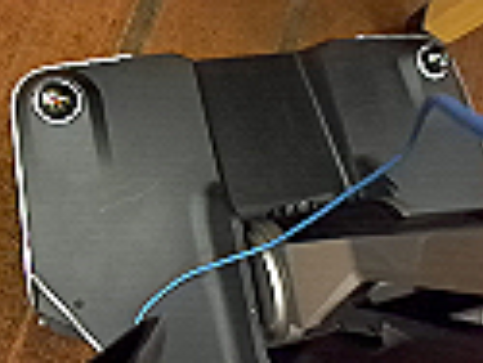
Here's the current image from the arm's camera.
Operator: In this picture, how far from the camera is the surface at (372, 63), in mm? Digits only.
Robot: 535
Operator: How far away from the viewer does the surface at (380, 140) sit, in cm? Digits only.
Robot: 51.0
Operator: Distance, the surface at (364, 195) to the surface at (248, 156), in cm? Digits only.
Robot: 16.1
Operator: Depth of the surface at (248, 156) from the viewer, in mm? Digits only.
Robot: 480
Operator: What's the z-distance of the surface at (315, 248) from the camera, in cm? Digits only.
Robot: 28.7
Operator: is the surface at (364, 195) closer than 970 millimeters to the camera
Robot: Yes.
